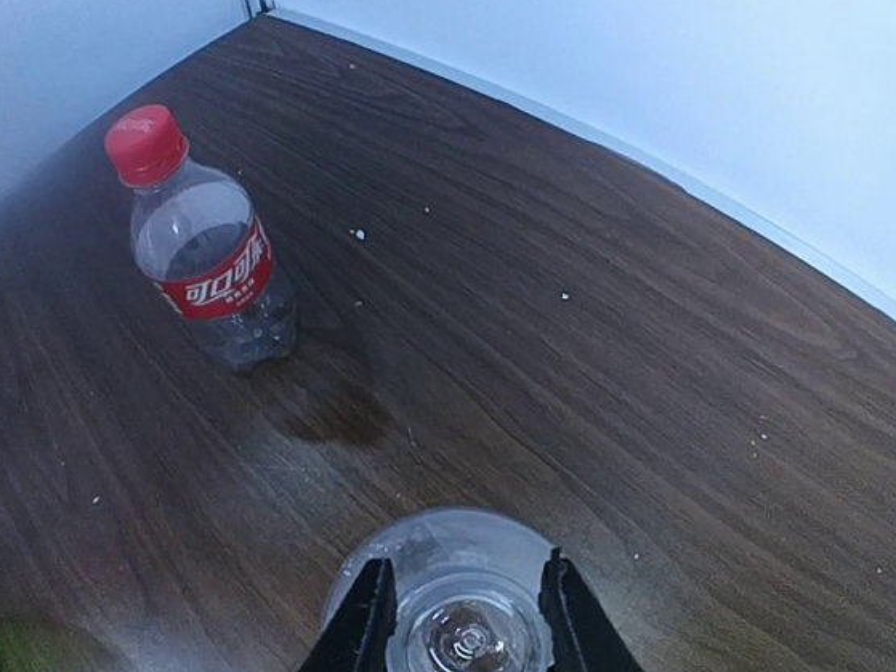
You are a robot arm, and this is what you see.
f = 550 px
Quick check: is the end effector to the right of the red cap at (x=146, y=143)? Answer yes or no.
Yes.

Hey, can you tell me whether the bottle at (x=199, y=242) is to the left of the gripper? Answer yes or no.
Yes.

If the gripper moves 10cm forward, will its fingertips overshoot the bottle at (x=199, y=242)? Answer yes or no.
No.

